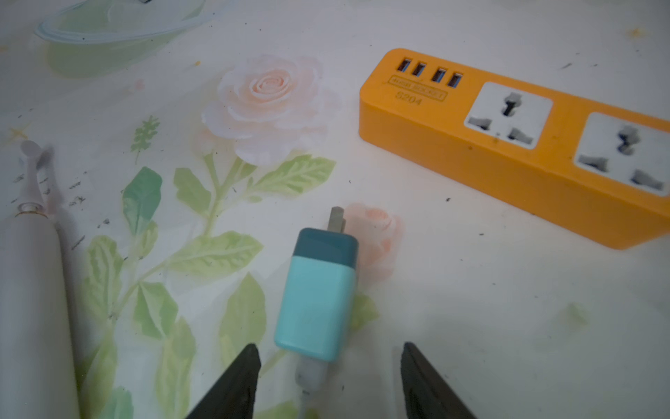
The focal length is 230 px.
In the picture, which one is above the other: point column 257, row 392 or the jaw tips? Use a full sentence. The jaw tips appear above point column 257, row 392 in the picture.
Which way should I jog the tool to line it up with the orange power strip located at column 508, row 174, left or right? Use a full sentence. Aligning the TCP with the orange power strip requires a shift to the right.
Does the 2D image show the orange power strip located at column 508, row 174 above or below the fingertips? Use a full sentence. In the 2D image, the orange power strip located at column 508, row 174 is above the fingertips.
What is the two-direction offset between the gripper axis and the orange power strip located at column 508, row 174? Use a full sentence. The in-plane displacement from the gripper axis to the orange power strip located at column 508, row 174 amounts to 9.1 centimetres to the right and 5.3 centimetres up.
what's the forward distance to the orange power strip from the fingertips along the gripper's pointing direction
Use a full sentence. Depth-wise, along the approach, the orange power strip lies in front of the fingers by 5.5 centimetres.
